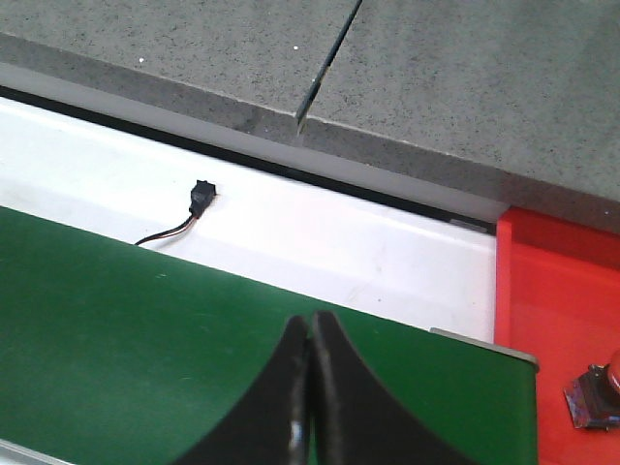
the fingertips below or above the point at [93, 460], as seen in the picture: Above.
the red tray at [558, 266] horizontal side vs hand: Right.
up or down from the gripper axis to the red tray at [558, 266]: Down.
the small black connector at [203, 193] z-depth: 48.7 cm.
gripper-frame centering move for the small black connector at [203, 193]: 11.1 cm to the left and 7.3 cm down.
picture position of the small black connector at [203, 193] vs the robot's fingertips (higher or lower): Higher.
